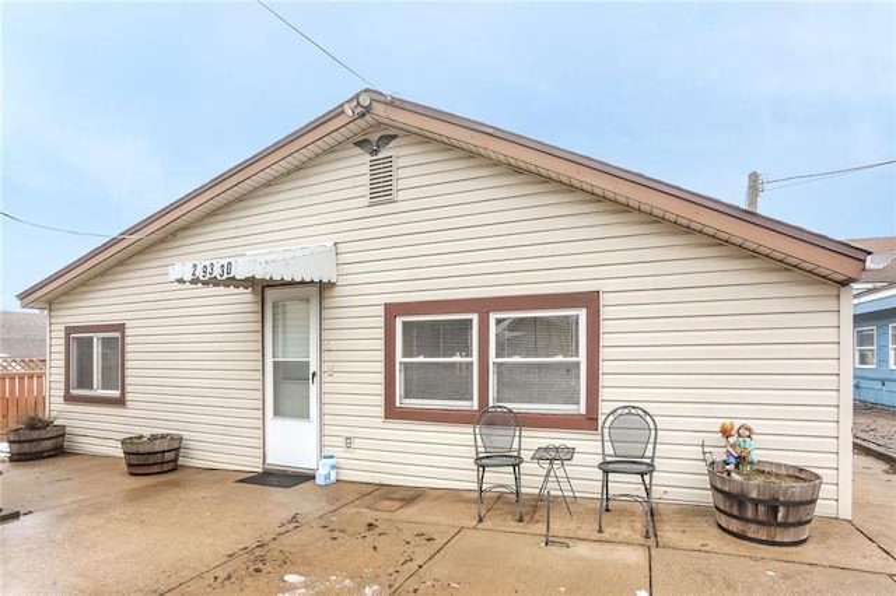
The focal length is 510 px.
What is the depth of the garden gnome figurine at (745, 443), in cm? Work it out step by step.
Opposite edges: (745, 423), (743, 469)
Actual size ~ 35.6 cm
Apparent size = sqrt((745 - 743)**2 + (469 - 423)**2) = 46 px
Distance = focal length * actual size / apparent size = 510 * 35.6 / 46 = 394.7 cm
